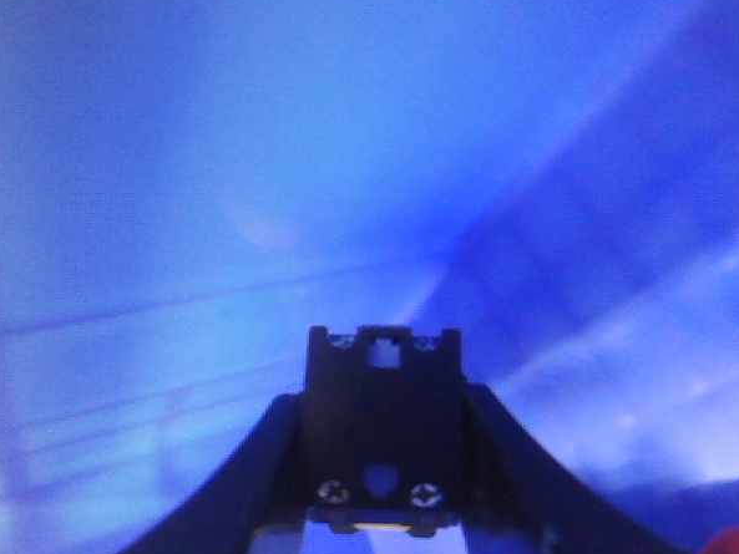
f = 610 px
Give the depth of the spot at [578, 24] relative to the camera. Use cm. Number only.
11.5
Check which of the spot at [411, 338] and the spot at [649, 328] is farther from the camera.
spot at [649, 328]
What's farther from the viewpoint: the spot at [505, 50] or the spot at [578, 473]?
spot at [578, 473]
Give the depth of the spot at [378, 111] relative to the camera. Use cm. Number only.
11.5
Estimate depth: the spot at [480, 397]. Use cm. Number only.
10.7
